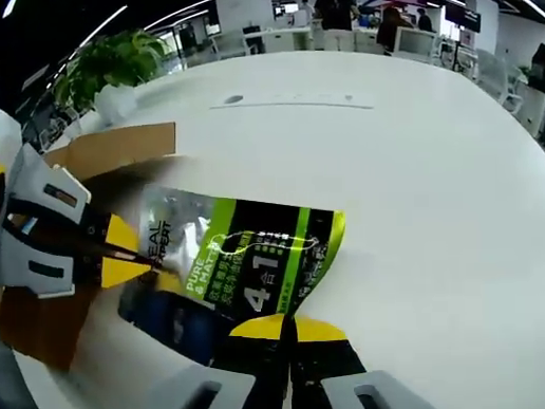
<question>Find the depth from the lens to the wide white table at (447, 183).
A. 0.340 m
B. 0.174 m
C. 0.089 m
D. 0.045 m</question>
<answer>B</answer>
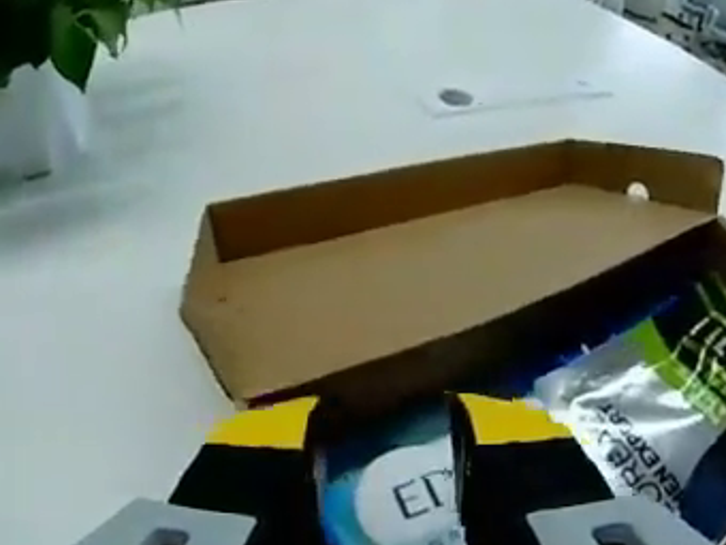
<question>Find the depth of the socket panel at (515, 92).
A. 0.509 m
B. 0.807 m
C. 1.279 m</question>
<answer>A</answer>
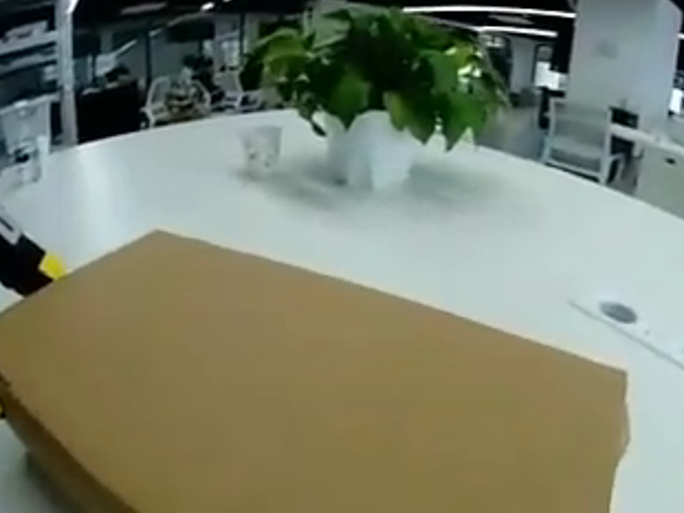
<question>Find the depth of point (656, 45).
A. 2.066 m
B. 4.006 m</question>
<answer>B</answer>
